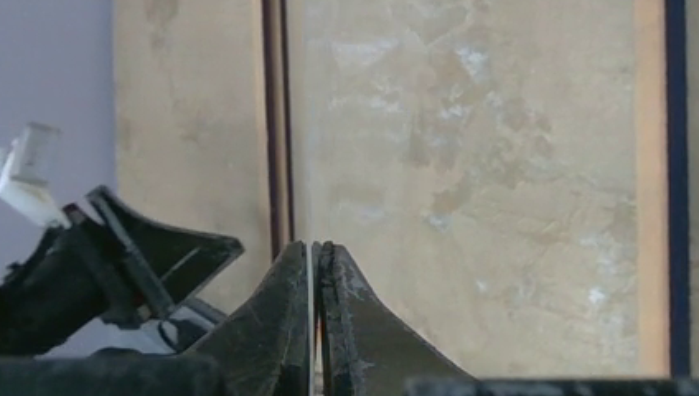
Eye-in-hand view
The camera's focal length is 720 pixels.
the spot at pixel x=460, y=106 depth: 42.4 cm.
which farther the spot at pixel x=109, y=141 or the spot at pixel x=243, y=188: The spot at pixel x=109, y=141.
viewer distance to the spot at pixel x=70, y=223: 48.0 cm.
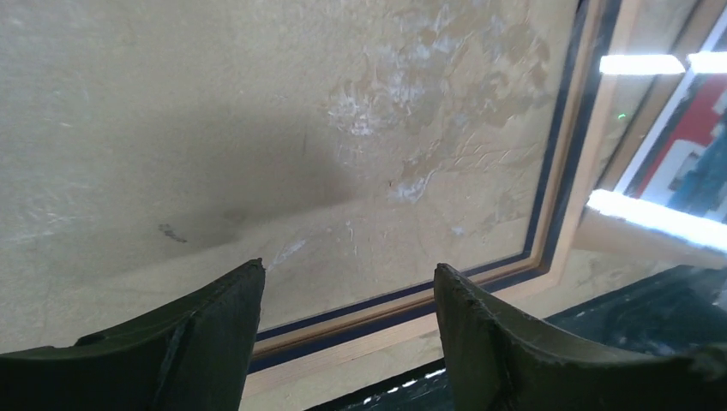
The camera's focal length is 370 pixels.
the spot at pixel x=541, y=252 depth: 24.8 cm.
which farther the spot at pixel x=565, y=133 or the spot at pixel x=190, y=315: The spot at pixel x=565, y=133.
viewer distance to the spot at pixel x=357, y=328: 20.9 cm.
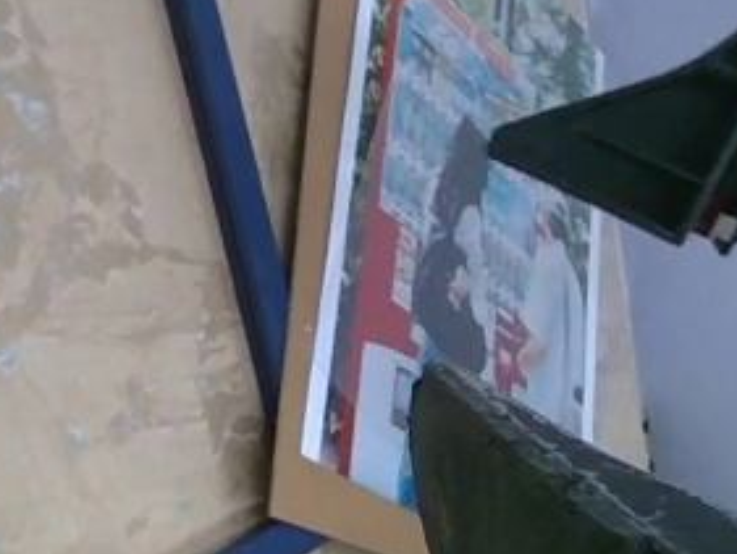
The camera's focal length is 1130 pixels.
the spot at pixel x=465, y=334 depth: 67.3 cm.
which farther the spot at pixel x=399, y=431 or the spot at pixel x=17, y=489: The spot at pixel x=399, y=431.
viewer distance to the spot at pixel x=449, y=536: 13.5 cm.
